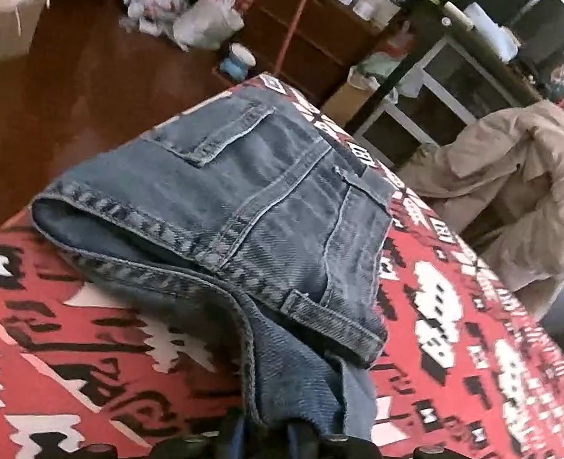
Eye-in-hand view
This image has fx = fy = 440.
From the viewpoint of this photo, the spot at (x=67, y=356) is 16.5 centimetres away.
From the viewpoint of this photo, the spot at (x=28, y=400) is 14.3 centimetres away.
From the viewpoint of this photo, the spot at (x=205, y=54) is 173.4 centimetres away.
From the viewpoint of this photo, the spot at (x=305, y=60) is 166.0 centimetres away.
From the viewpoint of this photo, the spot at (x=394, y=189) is 38.0 centimetres away.
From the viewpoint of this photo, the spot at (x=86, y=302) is 18.8 centimetres away.
